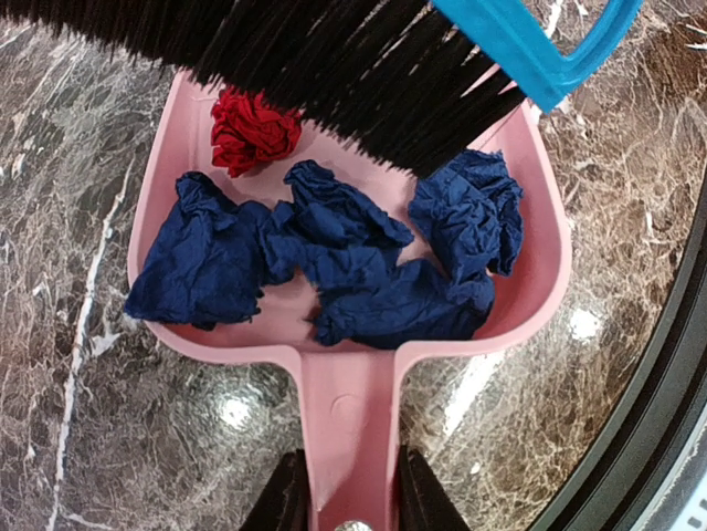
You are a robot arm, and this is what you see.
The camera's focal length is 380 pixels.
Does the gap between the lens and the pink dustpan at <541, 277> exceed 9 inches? no
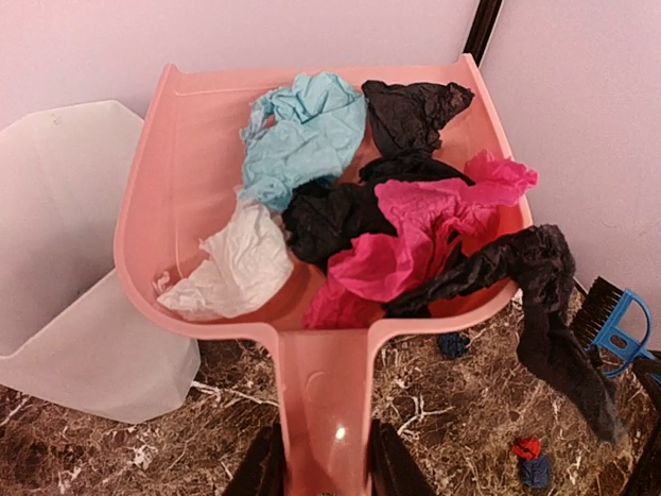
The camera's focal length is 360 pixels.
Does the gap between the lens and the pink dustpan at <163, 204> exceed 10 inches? no
